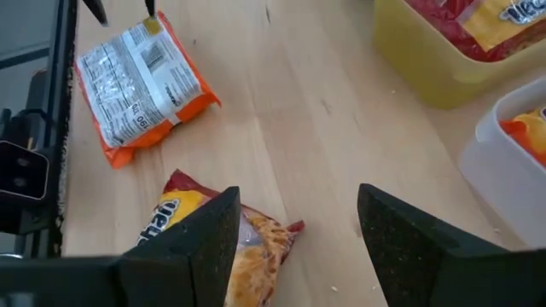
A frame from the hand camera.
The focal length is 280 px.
Ignoring sideways offset, the packet at pixel 147,90 is ahead of the fingertips along the gripper's pointing direction by 5.9 inches.
The TCP must translate sideways to align with the packet at pixel 147,90, by 4.8 inches to the left.
Aiming the end effector at the packet at pixel 147,90 requires, in the camera image, a move up.
